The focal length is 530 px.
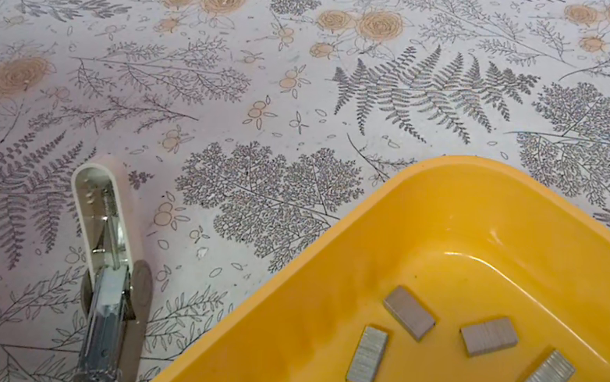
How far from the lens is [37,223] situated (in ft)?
1.150

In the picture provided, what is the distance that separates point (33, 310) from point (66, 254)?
0.108ft

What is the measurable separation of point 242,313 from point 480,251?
0.453 ft

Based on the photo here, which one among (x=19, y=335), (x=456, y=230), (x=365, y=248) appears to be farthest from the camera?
(x=19, y=335)

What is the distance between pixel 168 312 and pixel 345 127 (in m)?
0.158

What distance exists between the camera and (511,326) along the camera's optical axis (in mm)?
265

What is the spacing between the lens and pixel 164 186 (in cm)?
35.7

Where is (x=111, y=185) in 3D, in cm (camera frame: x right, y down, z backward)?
(-9.6, -0.4, -28.2)

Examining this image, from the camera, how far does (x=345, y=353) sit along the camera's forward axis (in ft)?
0.904

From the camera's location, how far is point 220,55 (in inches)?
16.96

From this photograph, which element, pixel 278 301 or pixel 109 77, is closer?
pixel 278 301

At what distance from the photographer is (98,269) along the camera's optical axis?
0.295 metres

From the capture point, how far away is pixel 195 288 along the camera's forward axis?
1.024ft

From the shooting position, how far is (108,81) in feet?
1.392

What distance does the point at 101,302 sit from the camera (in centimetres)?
28.9

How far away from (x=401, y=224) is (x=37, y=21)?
1.269 feet

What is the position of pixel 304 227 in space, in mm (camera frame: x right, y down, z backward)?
(2, 19, -325)

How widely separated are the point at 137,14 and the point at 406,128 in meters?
0.268

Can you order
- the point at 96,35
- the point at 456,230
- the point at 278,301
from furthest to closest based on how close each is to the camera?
1. the point at 96,35
2. the point at 456,230
3. the point at 278,301

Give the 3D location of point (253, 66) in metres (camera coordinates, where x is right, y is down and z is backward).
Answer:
(-0.039, -0.095, -0.418)

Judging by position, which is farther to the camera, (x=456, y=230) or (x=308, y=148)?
(x=308, y=148)

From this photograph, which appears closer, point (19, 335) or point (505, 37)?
point (19, 335)

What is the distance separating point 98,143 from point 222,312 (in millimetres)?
160
